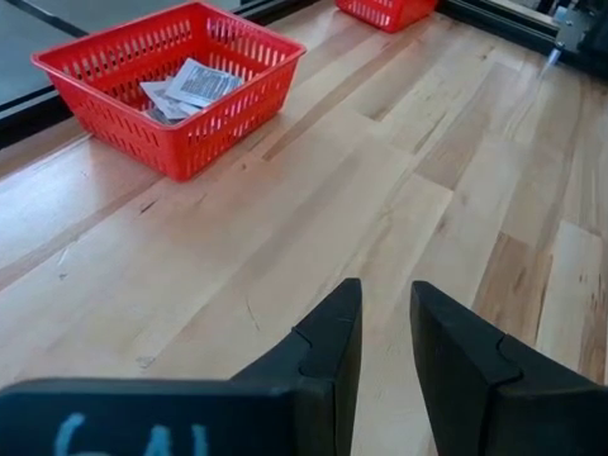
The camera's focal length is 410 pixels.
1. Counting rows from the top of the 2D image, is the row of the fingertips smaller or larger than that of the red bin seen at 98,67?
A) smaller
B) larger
B
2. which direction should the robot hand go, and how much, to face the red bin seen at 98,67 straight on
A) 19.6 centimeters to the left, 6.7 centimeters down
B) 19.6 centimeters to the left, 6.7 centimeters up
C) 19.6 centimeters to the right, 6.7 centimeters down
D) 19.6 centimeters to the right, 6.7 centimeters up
B
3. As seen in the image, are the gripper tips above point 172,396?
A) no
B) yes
B
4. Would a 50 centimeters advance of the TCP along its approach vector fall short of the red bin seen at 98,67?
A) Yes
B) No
B
